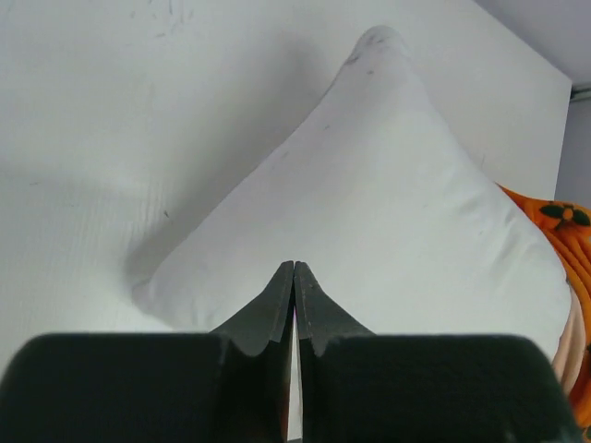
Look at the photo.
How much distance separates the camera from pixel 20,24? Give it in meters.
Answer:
About 0.302 metres from the camera.
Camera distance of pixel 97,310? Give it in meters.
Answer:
Looks like 0.350 metres.
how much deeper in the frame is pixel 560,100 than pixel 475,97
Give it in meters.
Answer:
My estimate is 0.155 metres.
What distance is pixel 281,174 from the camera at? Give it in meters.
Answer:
Roughly 0.346 metres from the viewpoint.
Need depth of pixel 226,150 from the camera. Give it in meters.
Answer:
It's 0.394 metres away.
